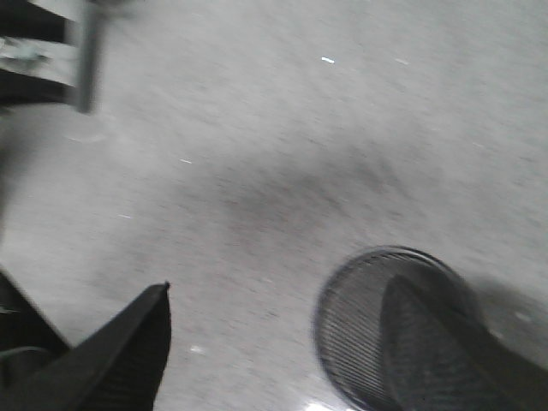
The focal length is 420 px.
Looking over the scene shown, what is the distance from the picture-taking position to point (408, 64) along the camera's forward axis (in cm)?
43.4

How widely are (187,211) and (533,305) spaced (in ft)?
1.182

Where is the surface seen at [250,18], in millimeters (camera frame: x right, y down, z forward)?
(-42, -279, 661)

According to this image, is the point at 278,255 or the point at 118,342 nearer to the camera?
the point at 118,342

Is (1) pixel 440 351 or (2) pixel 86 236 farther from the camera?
(2) pixel 86 236

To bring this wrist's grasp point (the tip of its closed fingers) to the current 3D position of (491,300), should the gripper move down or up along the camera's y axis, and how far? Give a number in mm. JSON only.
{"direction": "down", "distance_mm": 38}

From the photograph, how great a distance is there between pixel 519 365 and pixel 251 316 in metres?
0.326

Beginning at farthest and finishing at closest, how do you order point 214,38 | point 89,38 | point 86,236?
point 214,38, point 86,236, point 89,38

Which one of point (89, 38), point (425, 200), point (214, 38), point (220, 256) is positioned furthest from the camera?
point (214, 38)

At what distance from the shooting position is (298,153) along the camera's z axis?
1.488 feet

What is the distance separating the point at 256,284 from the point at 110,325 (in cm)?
31.2

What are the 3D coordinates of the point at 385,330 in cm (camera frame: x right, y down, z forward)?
(2.9, 3.6, 11.2)

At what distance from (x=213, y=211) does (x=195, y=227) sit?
0.091ft

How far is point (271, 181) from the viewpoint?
0.453m

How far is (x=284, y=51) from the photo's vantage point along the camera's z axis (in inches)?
22.30

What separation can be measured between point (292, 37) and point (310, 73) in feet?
0.297

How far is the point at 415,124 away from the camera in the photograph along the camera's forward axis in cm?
39.1

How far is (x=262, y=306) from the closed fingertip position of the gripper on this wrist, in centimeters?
27.0

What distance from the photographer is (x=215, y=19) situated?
72.0 centimetres

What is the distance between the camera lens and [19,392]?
0.068 metres

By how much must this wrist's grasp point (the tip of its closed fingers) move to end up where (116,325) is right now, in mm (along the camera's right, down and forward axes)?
(-35, -4, -27)

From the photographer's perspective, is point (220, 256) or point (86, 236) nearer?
point (220, 256)

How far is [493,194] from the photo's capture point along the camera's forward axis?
1.051 ft

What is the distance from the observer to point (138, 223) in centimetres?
54.4

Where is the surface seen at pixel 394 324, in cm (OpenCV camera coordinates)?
(2.9, 3.1, 10.4)

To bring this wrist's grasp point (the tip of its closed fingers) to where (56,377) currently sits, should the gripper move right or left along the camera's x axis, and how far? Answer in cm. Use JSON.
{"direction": "left", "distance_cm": 3.8}

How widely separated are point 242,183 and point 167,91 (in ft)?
0.979
